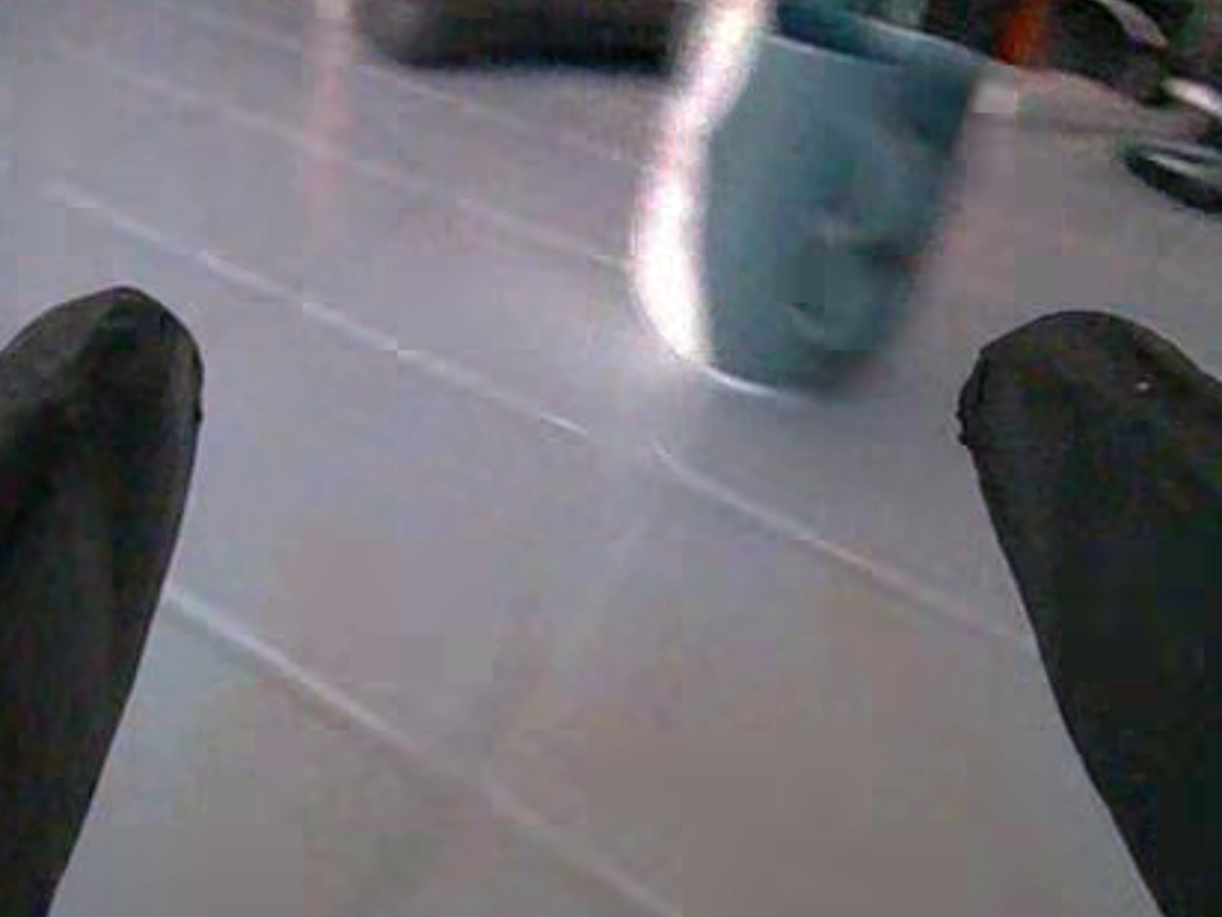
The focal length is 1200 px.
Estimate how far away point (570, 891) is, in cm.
16.4
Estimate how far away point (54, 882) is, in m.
0.074
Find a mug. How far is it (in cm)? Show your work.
Position in the image: (820, 117)
Edge pixels: (659, 155), (929, 237)
Size in pixels = sqrt((929 - 659)**2 + (237 - 155)**2) = 282 px
True size ~ 6.4 cm
Distance from the camera = focal length * true size / size in pixels = 1200 * 6.4 / 282 = 27.2 cm
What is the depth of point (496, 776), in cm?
18.1
